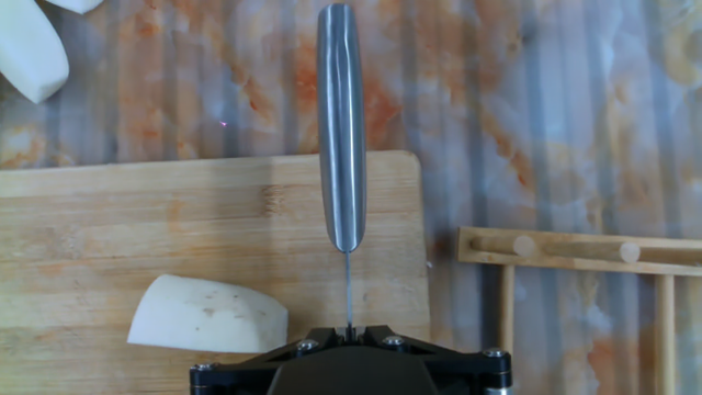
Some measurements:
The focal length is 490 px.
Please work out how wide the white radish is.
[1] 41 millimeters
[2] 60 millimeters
[1] 41 millimeters

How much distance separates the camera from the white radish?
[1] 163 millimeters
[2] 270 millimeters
[2] 270 millimeters

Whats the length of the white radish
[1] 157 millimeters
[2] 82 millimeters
[2] 82 millimeters

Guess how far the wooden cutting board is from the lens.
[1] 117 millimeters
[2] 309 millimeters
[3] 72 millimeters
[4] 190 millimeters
[2] 309 millimeters

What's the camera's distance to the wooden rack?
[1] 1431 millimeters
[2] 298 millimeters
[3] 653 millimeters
[2] 298 millimeters

